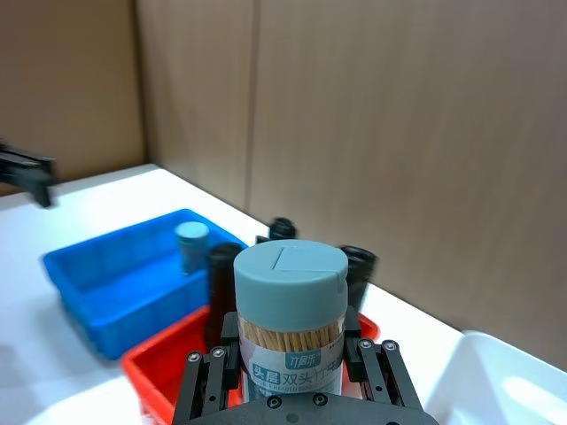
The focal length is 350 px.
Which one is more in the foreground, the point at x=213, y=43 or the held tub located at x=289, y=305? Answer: the held tub located at x=289, y=305
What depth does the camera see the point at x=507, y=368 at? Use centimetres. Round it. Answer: 36 centimetres
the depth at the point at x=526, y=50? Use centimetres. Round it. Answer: 37 centimetres
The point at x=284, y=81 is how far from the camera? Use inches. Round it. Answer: 24 inches
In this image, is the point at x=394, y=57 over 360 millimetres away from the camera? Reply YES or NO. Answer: YES
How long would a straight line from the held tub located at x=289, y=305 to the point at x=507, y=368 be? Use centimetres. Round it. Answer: 36 centimetres
